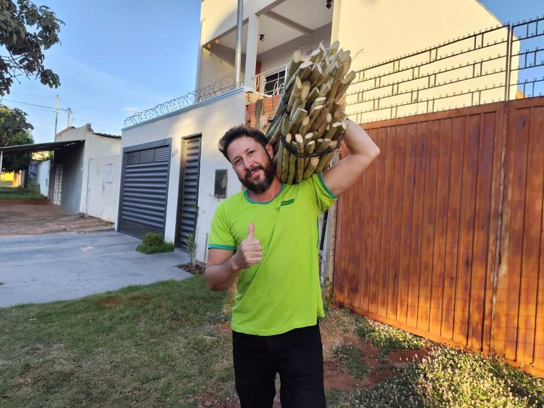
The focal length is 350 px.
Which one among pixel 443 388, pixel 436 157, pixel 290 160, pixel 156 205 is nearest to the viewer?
pixel 290 160

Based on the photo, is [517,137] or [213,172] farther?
[213,172]

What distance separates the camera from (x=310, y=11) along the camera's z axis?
8602 mm

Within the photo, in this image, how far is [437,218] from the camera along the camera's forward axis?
3.63 metres

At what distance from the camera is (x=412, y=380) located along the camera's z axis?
2.83 m

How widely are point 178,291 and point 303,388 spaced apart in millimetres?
3911

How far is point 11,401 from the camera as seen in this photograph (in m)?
2.54

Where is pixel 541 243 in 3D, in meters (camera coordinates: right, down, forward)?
(2.30, 0.34, 2.96)

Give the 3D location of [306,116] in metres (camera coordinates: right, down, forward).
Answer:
(0.16, -0.41, 1.63)

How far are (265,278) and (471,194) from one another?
2.65 metres

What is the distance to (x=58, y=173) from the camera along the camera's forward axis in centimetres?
2006

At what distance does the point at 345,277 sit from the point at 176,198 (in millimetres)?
4986

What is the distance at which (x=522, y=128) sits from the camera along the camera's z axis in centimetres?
310

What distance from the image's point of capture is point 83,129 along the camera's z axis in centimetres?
1648

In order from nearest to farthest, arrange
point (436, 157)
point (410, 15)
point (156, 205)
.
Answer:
point (436, 157)
point (410, 15)
point (156, 205)

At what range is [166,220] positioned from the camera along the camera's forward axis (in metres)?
8.55

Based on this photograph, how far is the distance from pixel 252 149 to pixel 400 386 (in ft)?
7.60

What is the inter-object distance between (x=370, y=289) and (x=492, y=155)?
1.98 meters

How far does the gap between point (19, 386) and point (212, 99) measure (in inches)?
227

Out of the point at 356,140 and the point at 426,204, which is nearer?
the point at 356,140

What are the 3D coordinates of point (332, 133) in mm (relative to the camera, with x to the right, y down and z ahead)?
(303, -354, 1736)

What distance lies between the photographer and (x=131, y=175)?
1058 cm

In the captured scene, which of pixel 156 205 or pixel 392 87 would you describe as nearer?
pixel 392 87
